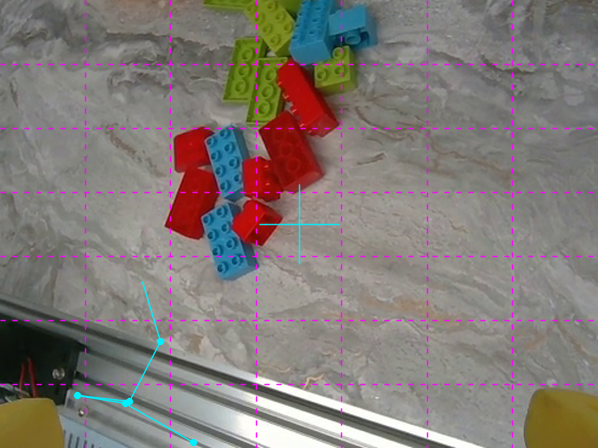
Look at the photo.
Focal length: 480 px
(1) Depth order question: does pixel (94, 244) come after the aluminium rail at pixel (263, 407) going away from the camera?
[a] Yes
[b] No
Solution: [a]
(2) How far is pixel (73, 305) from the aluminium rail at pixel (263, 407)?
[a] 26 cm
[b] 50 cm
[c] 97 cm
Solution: [a]
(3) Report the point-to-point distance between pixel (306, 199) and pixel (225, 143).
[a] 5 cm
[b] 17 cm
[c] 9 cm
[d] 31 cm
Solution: [c]
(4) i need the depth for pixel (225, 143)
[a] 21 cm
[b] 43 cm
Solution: [b]
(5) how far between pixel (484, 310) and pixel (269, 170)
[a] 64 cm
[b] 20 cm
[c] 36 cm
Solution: [b]
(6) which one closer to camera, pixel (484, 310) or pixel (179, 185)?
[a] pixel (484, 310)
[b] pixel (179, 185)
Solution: [a]
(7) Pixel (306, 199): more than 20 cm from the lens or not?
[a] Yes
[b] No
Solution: [a]
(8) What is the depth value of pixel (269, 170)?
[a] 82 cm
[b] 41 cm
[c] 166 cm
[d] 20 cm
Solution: [b]
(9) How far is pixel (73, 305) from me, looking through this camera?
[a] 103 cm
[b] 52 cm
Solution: [b]
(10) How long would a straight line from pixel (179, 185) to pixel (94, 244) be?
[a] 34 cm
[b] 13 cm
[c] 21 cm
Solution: [b]
